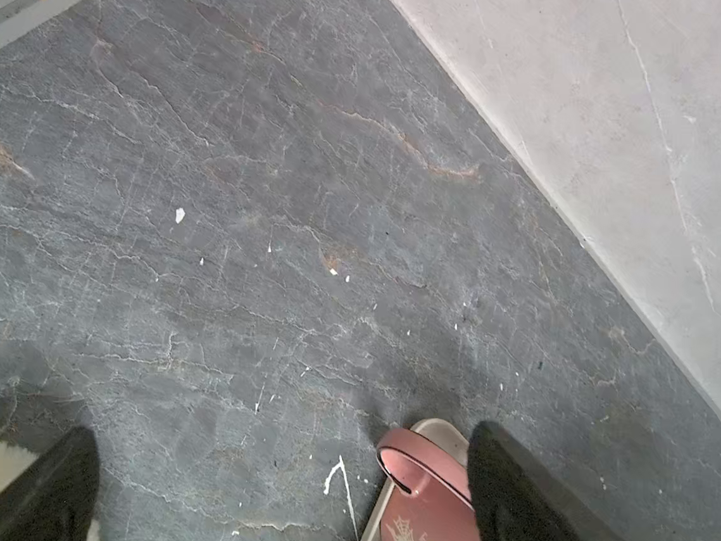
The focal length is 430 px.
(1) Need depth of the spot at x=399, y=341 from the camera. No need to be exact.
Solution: 15 in
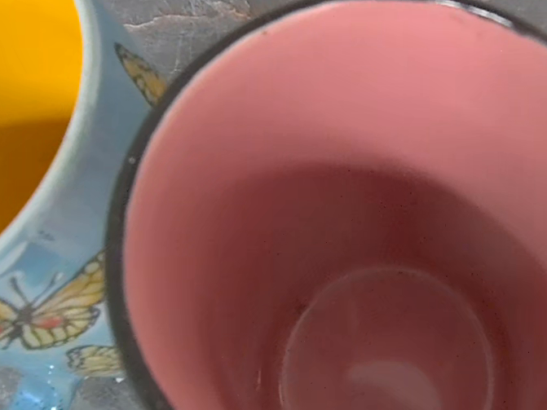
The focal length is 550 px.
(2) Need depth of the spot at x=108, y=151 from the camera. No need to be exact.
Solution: 5 in
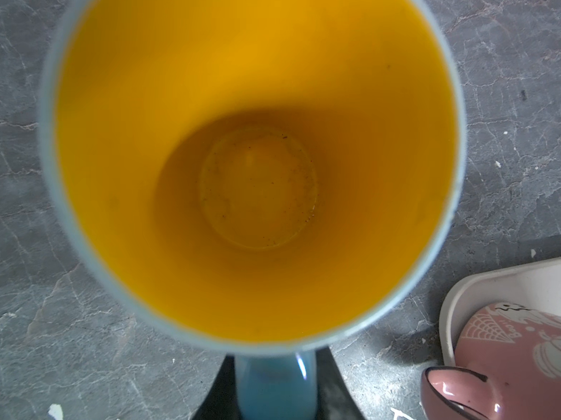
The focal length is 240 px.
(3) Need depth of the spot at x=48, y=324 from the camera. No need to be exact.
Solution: 6 in
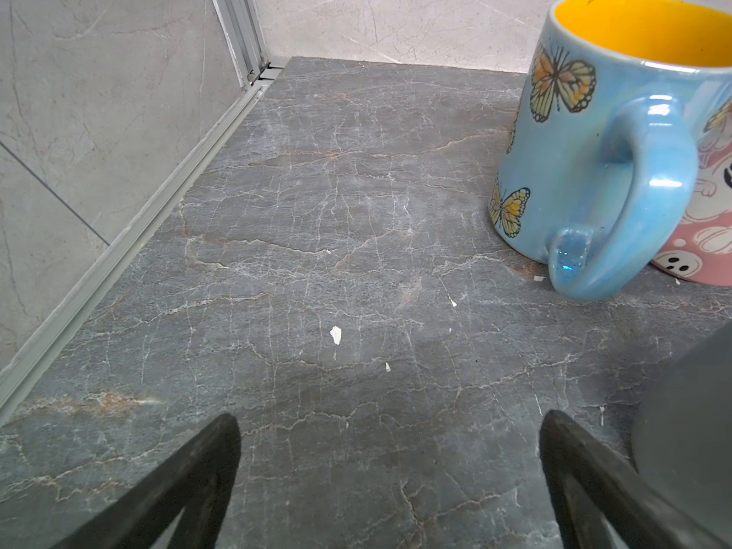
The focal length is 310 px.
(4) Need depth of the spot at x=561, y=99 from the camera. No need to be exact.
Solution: 5 in
